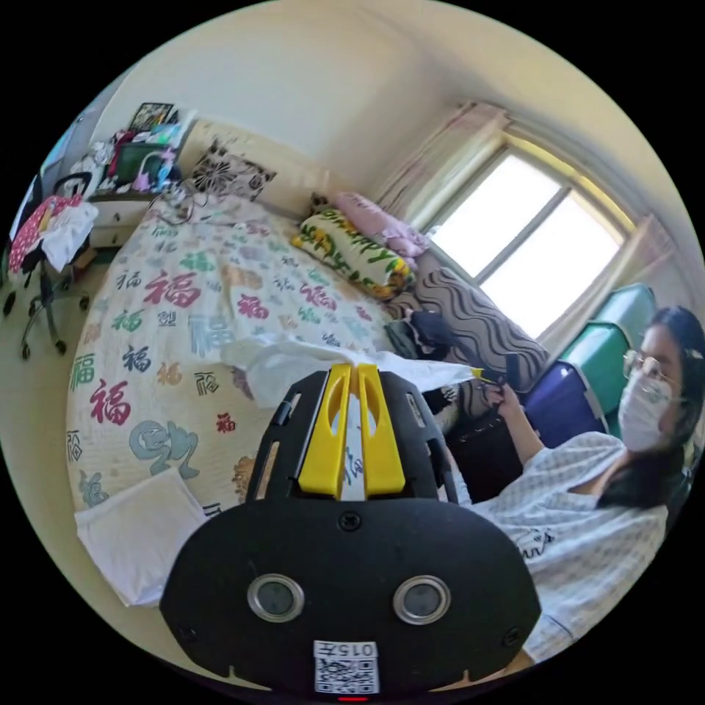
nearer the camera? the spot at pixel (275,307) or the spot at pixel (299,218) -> The spot at pixel (275,307)
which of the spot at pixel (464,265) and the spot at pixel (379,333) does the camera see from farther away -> The spot at pixel (464,265)
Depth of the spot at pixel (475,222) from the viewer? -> Approximately 1.52 m
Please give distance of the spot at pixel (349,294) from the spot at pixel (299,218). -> Approximately 1.16 m
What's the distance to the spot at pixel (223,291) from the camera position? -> Approximately 0.66 m
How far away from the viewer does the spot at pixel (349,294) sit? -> Approximately 1.31 m
